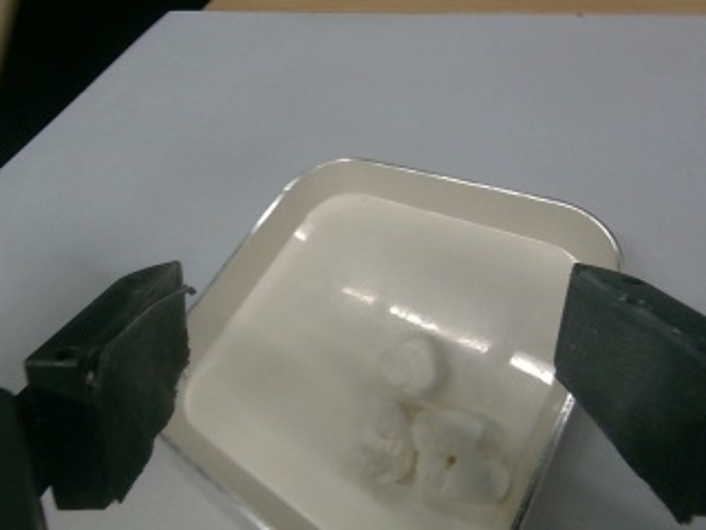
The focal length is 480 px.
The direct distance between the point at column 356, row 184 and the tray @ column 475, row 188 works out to sixty-two millimetres.
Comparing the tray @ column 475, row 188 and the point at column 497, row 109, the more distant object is the point at column 497, row 109.
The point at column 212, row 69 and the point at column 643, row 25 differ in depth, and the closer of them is the point at column 643, row 25.
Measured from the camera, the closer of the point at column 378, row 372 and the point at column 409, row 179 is the point at column 378, row 372.
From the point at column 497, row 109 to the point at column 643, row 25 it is eighty-three millimetres.
